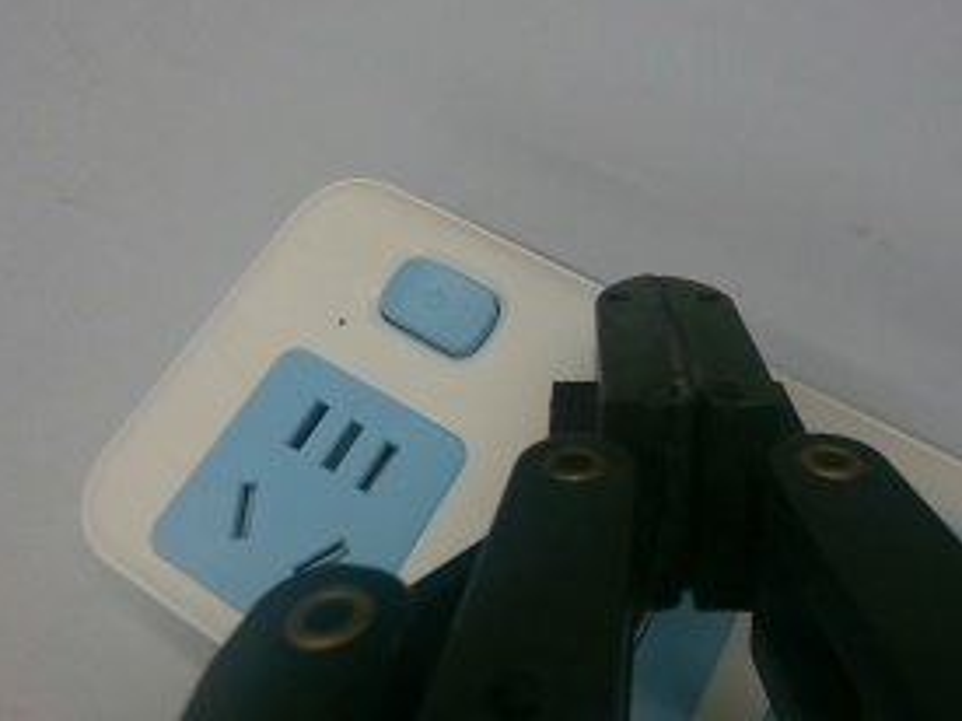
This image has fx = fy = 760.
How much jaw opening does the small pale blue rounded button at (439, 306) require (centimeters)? That'd be about 1.2 cm.
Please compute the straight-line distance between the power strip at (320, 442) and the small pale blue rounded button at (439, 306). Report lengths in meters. roughly 0.026 m
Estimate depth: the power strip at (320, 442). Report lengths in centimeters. Maybe 11.0 cm.
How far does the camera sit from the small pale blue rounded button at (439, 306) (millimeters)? 116 mm or so.
